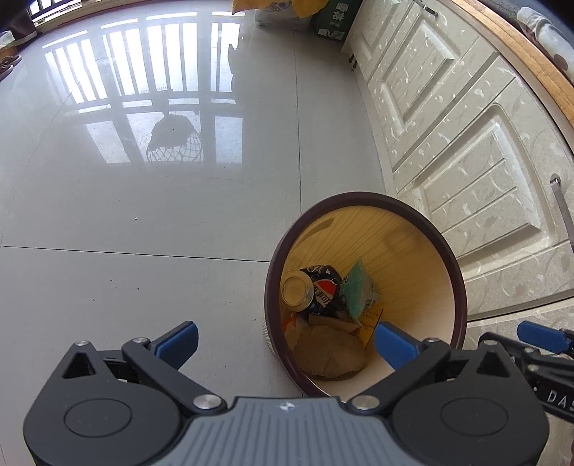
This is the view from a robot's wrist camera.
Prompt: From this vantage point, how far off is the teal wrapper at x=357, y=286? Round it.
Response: approximately 40 centimeters

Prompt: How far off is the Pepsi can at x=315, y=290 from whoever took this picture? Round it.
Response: approximately 44 centimeters

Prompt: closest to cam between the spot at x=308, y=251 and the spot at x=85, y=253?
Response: the spot at x=308, y=251

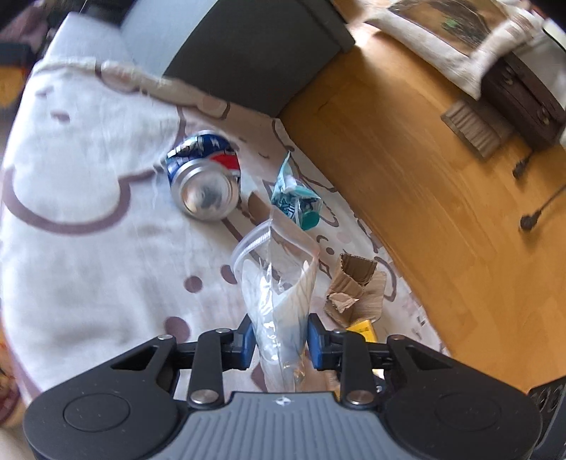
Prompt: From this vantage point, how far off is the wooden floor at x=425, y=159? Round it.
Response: approximately 47 centimeters

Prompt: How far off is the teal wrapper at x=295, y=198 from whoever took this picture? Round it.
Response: approximately 32 centimeters

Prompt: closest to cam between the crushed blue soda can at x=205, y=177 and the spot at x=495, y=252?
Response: the crushed blue soda can at x=205, y=177

